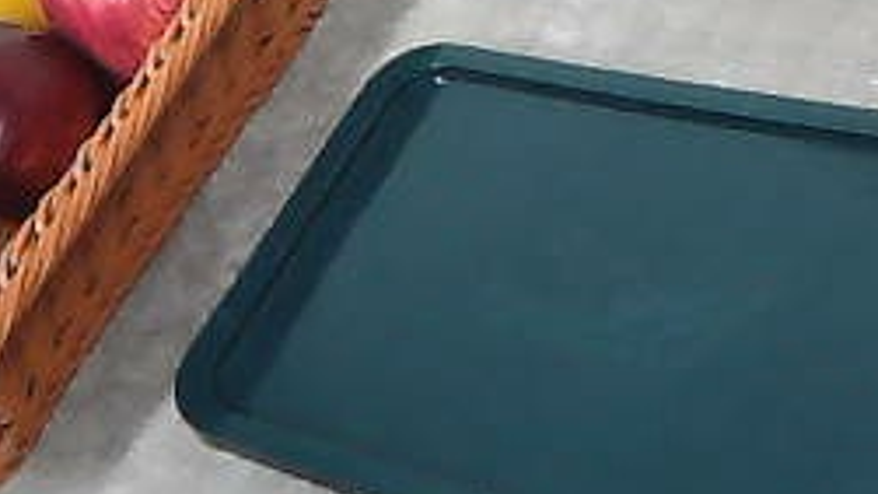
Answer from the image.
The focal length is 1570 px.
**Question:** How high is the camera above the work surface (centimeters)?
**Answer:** The camera is at 35.6cm.

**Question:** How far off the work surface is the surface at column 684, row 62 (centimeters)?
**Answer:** Its height is 0.0cm.

